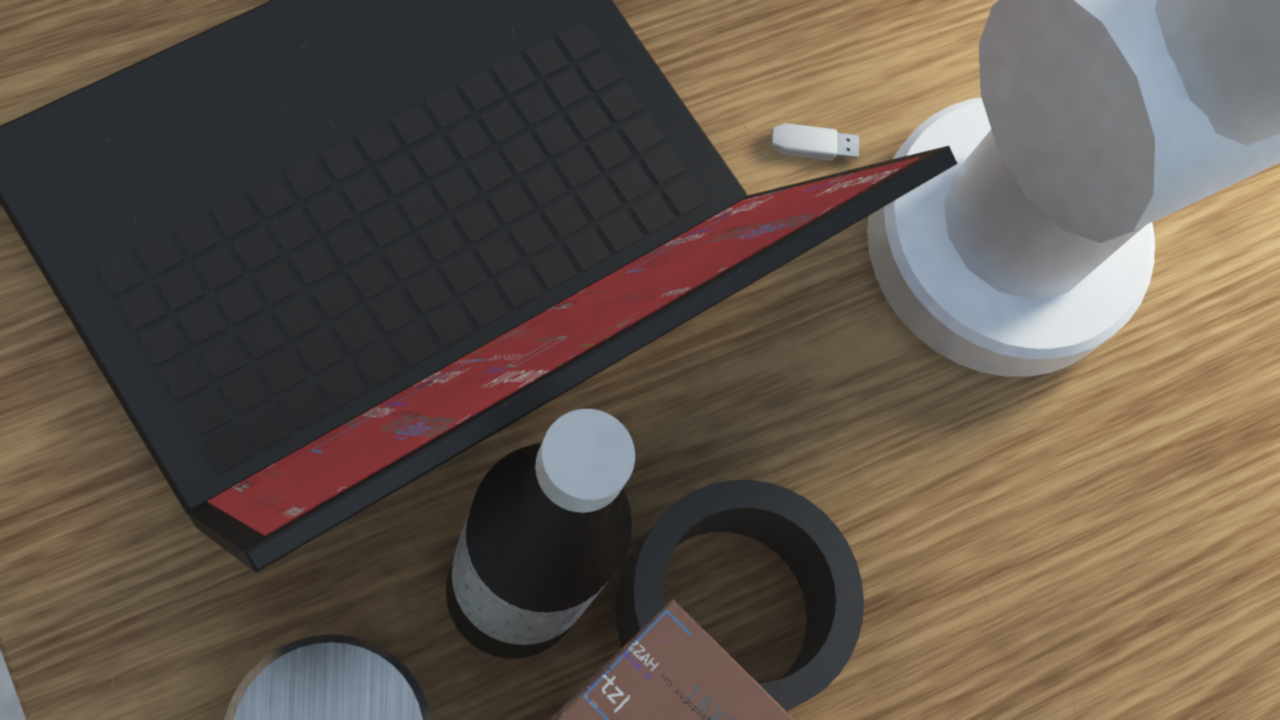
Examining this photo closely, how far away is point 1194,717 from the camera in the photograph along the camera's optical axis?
2.586 feet

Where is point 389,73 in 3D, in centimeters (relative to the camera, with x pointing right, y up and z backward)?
(-12.0, 13.7, -80.8)

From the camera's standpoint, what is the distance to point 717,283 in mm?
612

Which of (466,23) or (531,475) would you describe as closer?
(531,475)

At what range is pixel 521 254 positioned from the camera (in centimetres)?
79.0

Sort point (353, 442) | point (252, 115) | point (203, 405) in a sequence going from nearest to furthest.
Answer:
1. point (353, 442)
2. point (203, 405)
3. point (252, 115)

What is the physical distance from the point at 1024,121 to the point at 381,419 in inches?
11.35

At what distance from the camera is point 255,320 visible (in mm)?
757

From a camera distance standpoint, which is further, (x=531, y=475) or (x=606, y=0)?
(x=606, y=0)

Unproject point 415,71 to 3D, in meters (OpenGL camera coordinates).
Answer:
(-0.108, 0.139, -0.811)

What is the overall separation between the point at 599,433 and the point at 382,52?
1.118 ft

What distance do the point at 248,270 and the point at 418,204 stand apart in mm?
84

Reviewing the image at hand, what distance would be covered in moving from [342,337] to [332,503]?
8.25 inches

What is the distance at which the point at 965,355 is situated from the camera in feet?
2.657

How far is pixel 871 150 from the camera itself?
85.5 cm

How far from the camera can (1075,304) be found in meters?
0.807

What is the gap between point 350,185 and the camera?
0.785m
